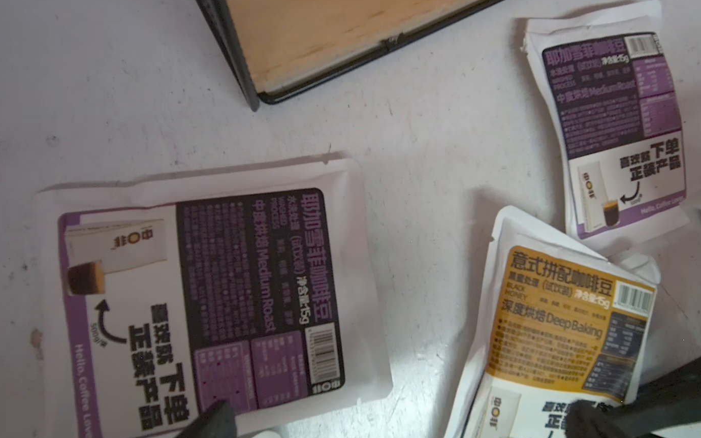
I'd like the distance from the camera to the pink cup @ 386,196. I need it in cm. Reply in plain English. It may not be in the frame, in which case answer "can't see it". can't see it
Point to a purple pouch, then give the depth in cm. It may not be in the frame, in which case answer "can't see it". 203,308, 14.0 cm
